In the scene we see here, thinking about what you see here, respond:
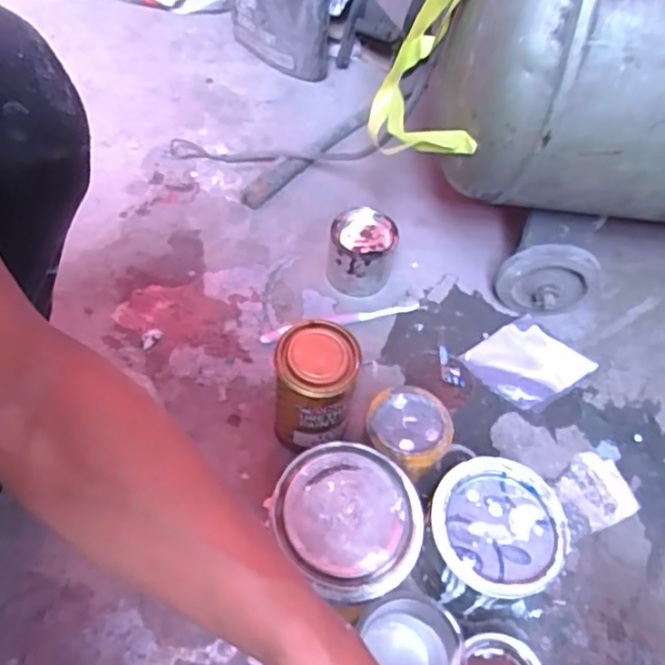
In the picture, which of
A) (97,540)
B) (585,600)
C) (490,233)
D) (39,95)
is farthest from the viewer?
(490,233)

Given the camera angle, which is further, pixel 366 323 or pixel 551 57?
pixel 366 323

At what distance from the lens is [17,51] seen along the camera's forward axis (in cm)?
25.5

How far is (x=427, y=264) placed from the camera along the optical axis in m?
0.746

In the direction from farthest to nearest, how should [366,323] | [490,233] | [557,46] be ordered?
[490,233] > [366,323] > [557,46]

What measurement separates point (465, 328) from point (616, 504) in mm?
231

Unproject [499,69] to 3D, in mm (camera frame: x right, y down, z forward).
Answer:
(117, -185, 418)

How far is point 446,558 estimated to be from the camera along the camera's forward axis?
0.445 m

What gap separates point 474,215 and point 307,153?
0.239 meters

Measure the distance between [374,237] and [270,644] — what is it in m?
0.467

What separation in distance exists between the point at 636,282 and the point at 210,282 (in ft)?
1.689

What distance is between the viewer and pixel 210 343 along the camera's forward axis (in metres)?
0.659

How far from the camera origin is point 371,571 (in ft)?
1.344

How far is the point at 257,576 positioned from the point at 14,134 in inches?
9.01

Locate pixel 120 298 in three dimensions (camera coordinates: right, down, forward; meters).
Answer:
(-0.241, -0.039, 0.684)

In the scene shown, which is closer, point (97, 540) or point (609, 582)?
point (97, 540)

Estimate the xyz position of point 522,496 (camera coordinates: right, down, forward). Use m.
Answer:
(0.147, 0.126, 0.477)

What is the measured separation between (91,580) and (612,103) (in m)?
0.555

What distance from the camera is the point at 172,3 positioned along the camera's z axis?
3.380ft

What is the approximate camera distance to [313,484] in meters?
0.438

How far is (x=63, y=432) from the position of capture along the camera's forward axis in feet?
0.909

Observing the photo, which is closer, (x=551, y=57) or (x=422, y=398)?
(x=551, y=57)

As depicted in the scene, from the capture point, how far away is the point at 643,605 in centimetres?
54.8
